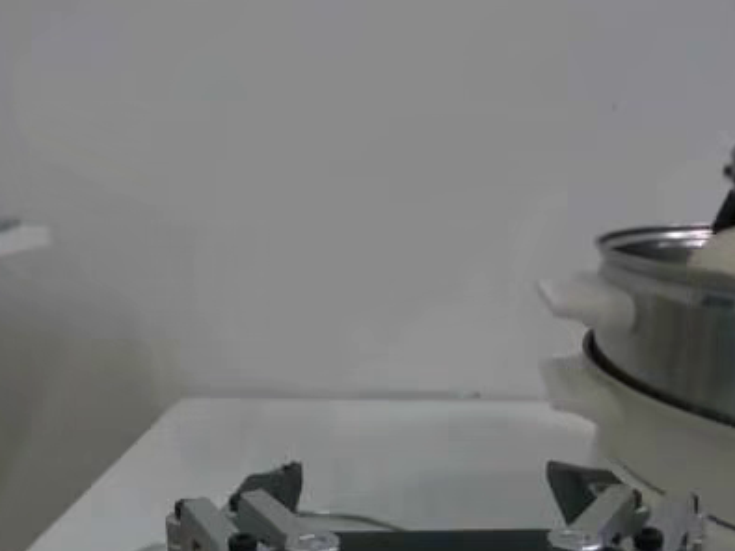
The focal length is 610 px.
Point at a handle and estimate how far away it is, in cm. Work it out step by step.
Pixel: (581, 298)
Opposite edges: (543, 298), (634, 304)
Size in the image = √((634 - 543)² + (304 - 298)²) = 91 px
Real size ≈ 5.2 cm
Depth = focal length · real size / size in the image = 610 · 5.2 / 91 = 34.9 cm
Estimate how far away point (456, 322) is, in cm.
69.9
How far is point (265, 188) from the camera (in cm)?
67.3
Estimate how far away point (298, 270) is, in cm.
69.3
